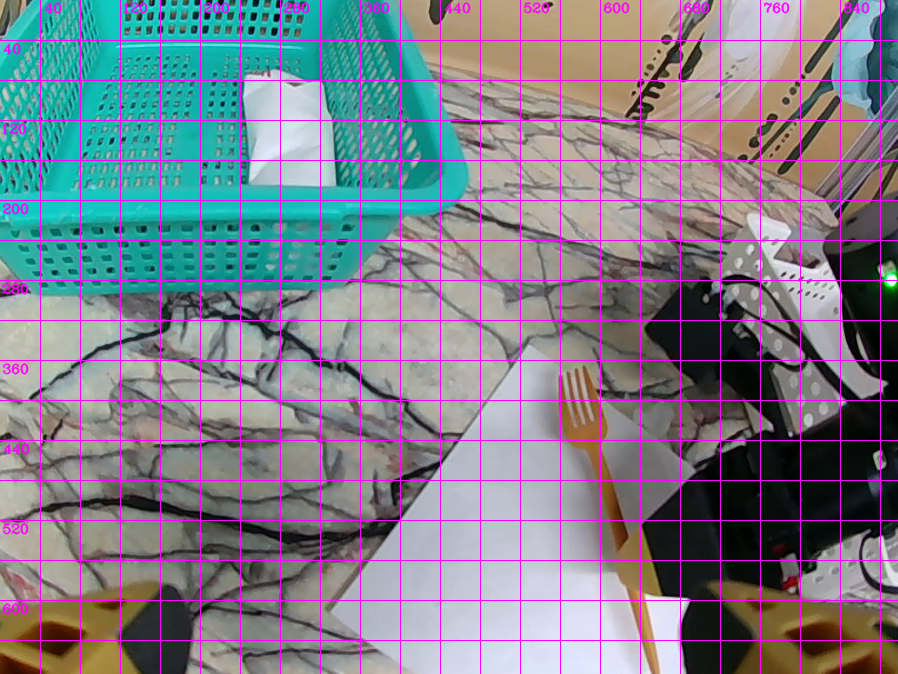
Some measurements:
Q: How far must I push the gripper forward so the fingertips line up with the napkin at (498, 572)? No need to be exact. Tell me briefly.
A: About 0.12m.
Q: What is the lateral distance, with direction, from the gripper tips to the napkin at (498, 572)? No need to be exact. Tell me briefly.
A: From here, 0.04m right.
